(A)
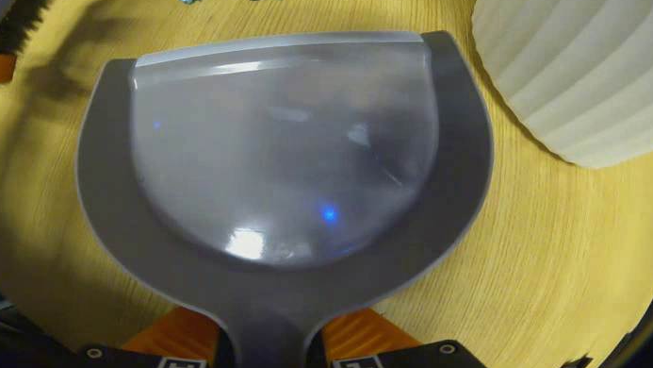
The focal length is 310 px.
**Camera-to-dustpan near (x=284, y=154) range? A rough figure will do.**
16 centimeters

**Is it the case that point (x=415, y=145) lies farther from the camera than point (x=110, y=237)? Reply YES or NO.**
YES

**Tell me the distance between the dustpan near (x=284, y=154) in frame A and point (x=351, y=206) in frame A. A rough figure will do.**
5 centimeters

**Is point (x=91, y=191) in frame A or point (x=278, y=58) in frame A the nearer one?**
point (x=91, y=191) in frame A

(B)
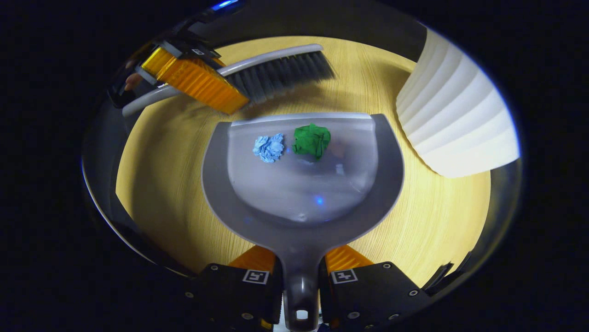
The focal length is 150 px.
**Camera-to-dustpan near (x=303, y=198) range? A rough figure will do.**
15 centimeters

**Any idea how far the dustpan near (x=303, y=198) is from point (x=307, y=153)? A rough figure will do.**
6 centimeters

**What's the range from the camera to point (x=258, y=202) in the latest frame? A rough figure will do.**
16 centimeters

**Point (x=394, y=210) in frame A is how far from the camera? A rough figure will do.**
15 centimeters

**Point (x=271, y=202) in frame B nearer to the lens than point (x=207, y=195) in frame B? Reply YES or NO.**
NO

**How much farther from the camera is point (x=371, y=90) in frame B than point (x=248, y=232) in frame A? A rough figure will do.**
4 centimeters

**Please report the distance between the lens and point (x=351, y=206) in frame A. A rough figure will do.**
15 centimeters

